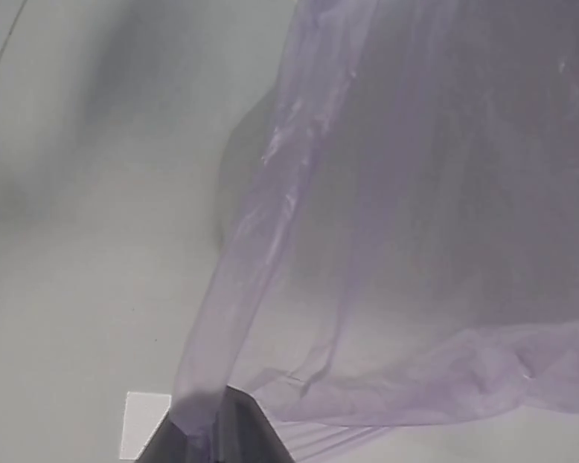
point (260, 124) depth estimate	11.6 in
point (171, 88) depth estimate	10.0 in
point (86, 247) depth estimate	8.2 in
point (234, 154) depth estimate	10.9 in
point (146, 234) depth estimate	9.1 in
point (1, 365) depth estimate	6.7 in
